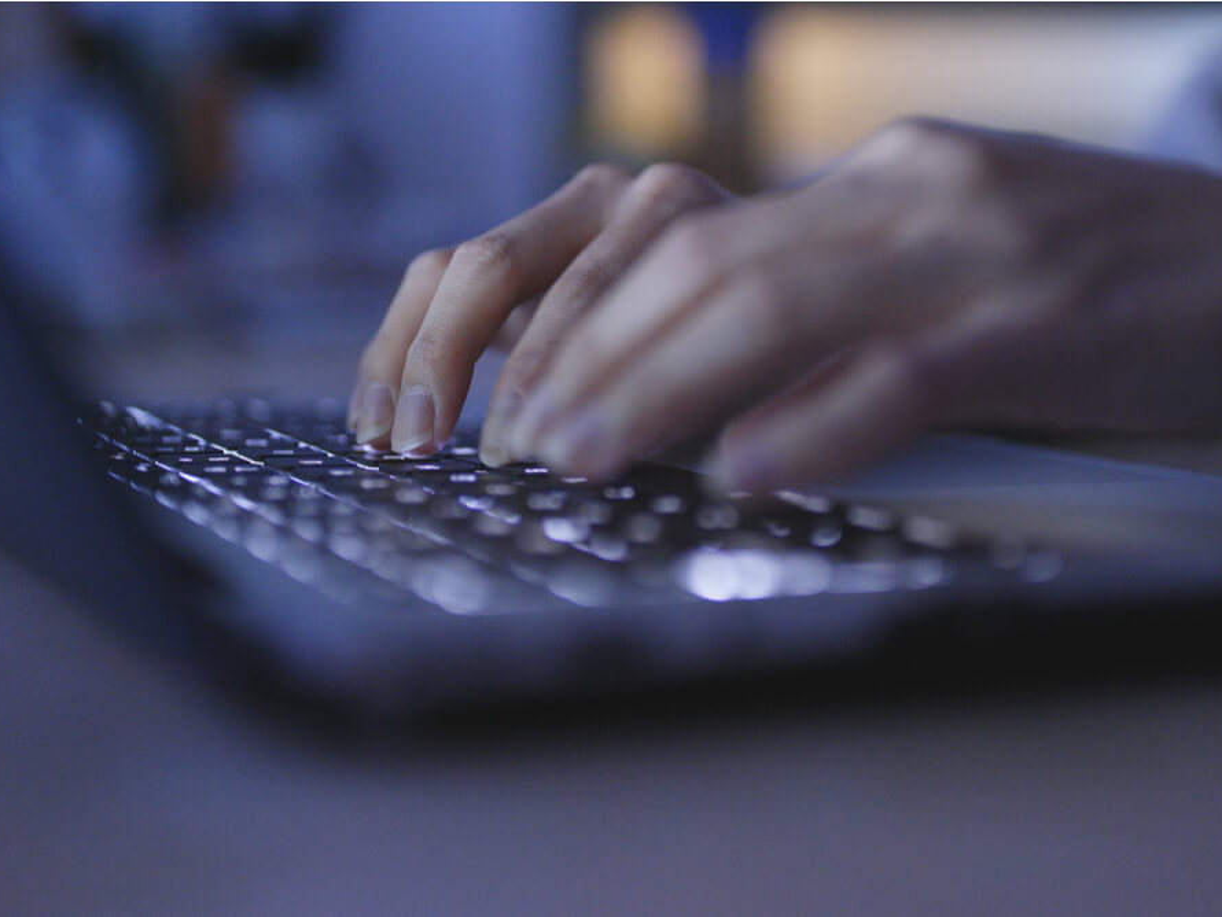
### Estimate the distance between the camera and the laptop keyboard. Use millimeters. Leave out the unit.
291

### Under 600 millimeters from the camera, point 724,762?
yes

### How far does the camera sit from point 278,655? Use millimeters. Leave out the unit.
238

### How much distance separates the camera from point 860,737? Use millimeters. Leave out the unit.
257

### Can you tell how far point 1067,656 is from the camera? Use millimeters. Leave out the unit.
263

